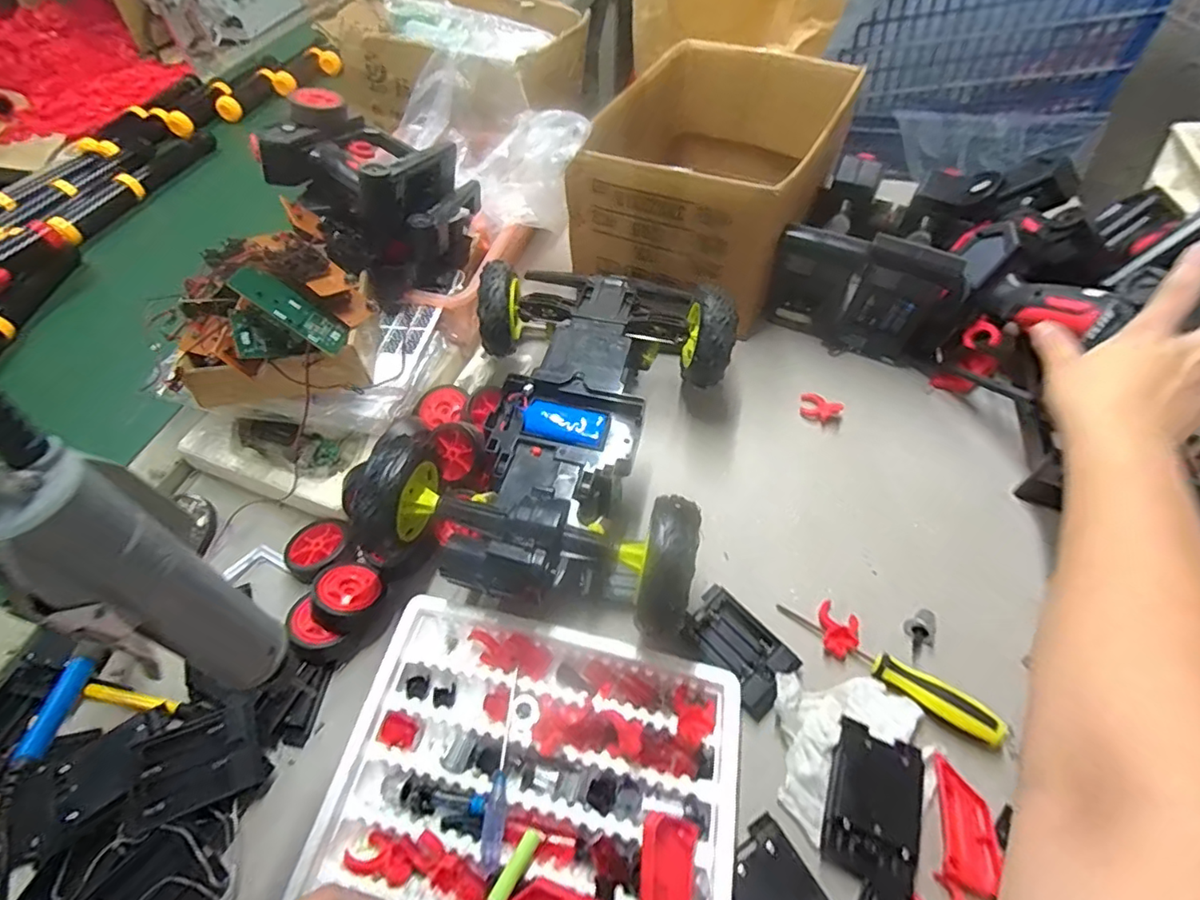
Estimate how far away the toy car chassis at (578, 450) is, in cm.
52.1
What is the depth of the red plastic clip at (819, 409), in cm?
58.1
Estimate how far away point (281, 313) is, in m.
0.483
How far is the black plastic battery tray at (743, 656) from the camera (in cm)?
43.9
